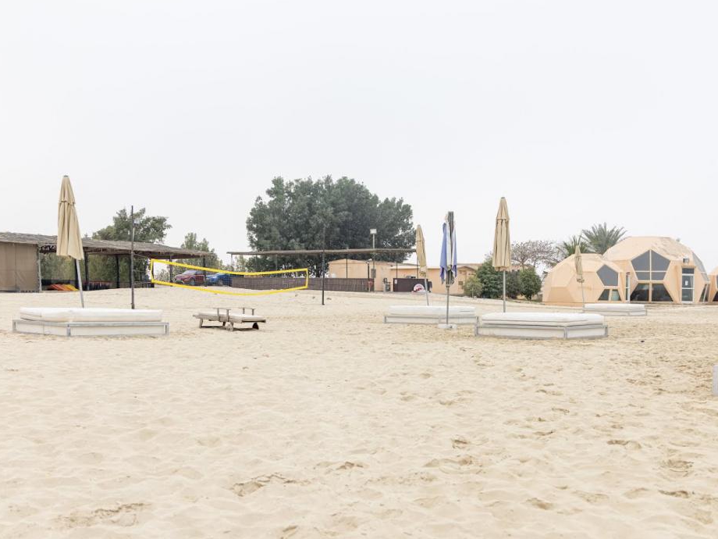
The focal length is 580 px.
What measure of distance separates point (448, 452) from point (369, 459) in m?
0.51

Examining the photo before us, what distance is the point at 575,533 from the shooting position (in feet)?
8.28

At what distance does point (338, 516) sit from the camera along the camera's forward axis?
2762 mm

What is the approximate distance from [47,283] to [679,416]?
28166 millimetres

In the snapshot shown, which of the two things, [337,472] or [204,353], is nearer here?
[337,472]

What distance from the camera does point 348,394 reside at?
17.8ft

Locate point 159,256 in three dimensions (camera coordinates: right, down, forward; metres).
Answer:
(-9.92, -0.62, 29.43)

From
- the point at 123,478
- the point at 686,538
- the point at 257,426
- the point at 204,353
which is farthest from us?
the point at 204,353

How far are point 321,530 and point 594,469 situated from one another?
67.0 inches

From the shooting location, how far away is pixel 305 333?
11272 mm

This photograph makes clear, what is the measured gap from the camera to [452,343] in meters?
9.58

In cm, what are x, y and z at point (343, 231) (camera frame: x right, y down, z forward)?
(-114, -290, 4514)

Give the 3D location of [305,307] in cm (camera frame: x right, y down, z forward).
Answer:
(-191, 138, 2106)

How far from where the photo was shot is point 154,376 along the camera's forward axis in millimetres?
6143

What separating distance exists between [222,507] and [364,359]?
477cm

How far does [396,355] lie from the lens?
7.97 m

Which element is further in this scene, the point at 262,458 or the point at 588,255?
the point at 588,255

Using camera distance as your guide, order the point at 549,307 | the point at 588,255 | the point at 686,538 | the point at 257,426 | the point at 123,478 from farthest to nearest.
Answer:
the point at 588,255, the point at 549,307, the point at 257,426, the point at 123,478, the point at 686,538

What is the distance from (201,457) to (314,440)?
760mm

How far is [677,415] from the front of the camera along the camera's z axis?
178 inches

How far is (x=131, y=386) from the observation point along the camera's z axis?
5.62m

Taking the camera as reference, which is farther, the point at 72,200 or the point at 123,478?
the point at 72,200

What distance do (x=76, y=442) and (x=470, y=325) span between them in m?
10.6
